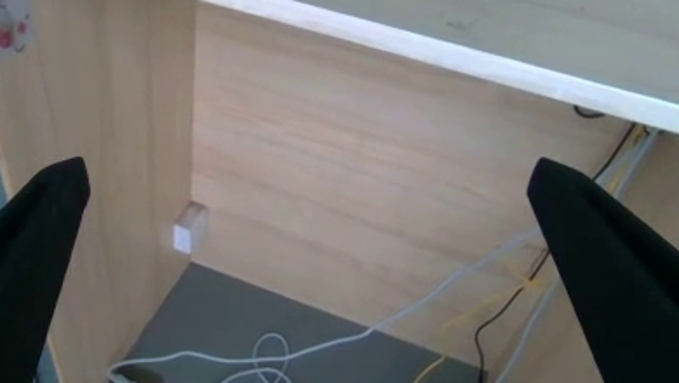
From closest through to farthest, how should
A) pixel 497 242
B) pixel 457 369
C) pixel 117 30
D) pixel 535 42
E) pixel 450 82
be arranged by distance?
pixel 535 42 → pixel 117 30 → pixel 450 82 → pixel 497 242 → pixel 457 369

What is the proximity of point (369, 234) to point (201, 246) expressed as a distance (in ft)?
1.37

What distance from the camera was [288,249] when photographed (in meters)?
1.24

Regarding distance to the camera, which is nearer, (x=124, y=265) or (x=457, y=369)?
(x=124, y=265)

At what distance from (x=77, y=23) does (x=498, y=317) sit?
0.92m

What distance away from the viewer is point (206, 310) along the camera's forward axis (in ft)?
4.25

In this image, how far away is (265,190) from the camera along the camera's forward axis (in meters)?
1.14

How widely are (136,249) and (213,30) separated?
427mm

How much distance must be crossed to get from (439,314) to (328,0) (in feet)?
3.13

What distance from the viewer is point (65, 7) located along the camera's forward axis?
0.61 m

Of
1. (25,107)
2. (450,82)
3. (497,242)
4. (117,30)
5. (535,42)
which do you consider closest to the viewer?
(535,42)

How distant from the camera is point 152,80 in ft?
2.84

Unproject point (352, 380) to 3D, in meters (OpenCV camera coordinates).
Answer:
(0.028, 0.400, 1.223)

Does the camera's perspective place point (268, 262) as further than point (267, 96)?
Yes

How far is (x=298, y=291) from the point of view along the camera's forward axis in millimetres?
1320

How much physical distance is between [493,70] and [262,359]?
100.2cm

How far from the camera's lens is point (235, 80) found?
38.99 inches

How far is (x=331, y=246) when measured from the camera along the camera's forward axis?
119.0 centimetres

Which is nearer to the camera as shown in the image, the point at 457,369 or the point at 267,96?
the point at 267,96

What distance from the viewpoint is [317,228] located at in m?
1.17

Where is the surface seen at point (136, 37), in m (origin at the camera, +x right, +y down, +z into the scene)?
(-0.281, -0.214, 0.777)

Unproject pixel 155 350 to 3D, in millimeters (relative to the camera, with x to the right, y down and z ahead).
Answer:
(-398, 349, 1218)

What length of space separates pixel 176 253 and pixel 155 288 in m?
0.09
